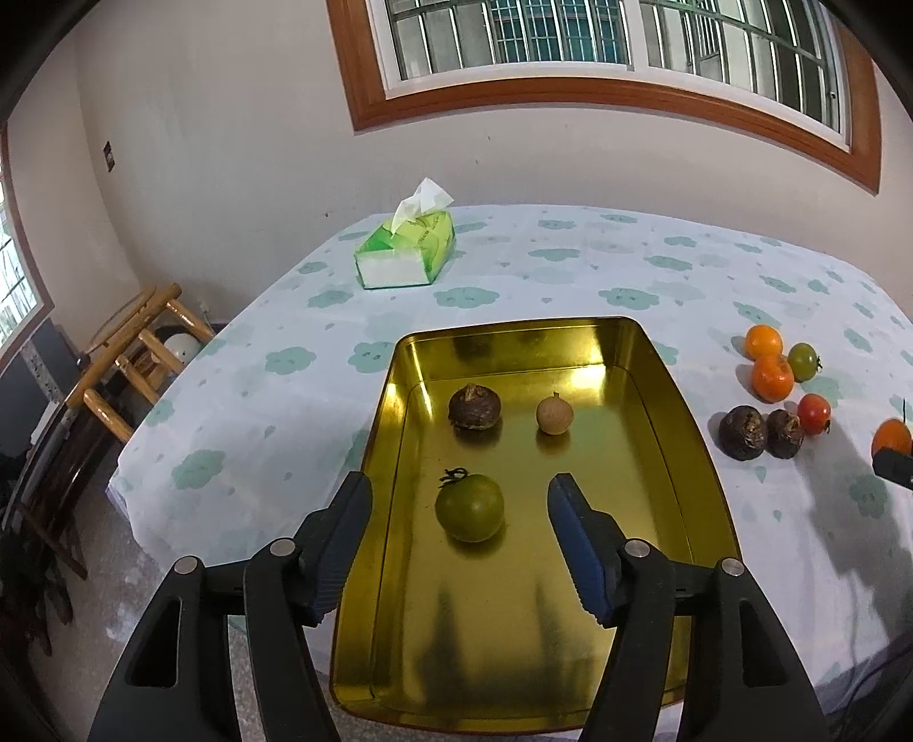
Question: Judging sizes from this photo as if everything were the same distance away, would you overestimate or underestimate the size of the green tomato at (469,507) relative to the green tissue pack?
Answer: overestimate

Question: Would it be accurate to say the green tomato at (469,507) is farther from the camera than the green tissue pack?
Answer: no

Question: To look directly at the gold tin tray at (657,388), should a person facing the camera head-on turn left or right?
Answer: left

